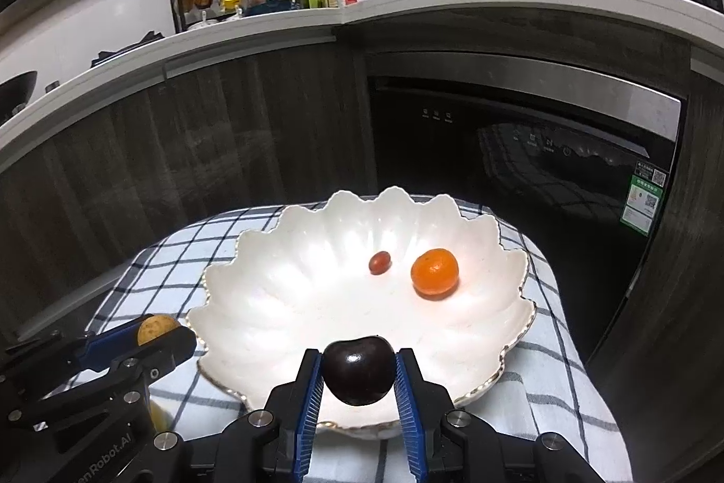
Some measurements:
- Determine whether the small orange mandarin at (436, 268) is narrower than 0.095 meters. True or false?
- True
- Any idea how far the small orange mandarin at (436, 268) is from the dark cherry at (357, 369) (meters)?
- A straight line from the small orange mandarin at (436, 268) to the dark cherry at (357, 369) would be 0.196 meters long.
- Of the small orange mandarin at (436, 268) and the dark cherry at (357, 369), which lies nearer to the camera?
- Of the small orange mandarin at (436, 268) and the dark cherry at (357, 369), the one in front from the camera's view is the dark cherry.
